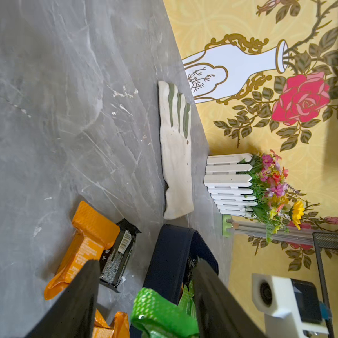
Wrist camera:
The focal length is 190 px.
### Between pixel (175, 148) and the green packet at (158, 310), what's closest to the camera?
The green packet at (158, 310), I think.

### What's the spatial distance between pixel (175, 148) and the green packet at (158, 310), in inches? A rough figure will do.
~11 in

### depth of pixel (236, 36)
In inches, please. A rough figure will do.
Around 17 in.

